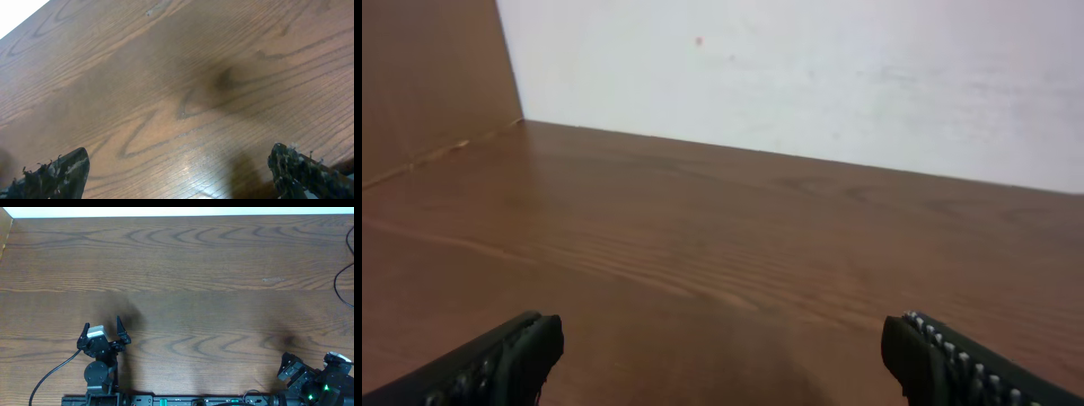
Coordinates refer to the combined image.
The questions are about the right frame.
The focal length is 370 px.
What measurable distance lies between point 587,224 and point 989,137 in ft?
1.865

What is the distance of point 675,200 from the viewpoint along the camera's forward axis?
47.4 centimetres

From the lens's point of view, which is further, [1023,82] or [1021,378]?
[1023,82]

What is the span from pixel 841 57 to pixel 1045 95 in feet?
0.910

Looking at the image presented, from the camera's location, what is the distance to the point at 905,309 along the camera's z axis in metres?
0.331

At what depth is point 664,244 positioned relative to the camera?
0.394 metres

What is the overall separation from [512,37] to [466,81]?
0.382ft

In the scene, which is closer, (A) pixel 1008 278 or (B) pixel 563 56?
(A) pixel 1008 278

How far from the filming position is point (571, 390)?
25.1 cm

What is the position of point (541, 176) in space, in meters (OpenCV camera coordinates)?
(-0.257, -0.037, 0.510)

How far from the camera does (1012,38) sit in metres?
0.468

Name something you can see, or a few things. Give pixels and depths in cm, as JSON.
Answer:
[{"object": "brown side panel", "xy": [430, 79], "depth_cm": 51.8}]

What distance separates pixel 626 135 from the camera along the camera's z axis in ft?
2.136

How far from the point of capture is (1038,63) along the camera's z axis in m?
0.476

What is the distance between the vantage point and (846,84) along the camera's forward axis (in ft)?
1.772

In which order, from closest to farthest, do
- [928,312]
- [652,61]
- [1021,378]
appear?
[1021,378] → [928,312] → [652,61]

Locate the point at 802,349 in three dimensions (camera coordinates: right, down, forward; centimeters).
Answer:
(6.1, 11.6, 29.0)

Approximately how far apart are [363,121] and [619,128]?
33.6 cm
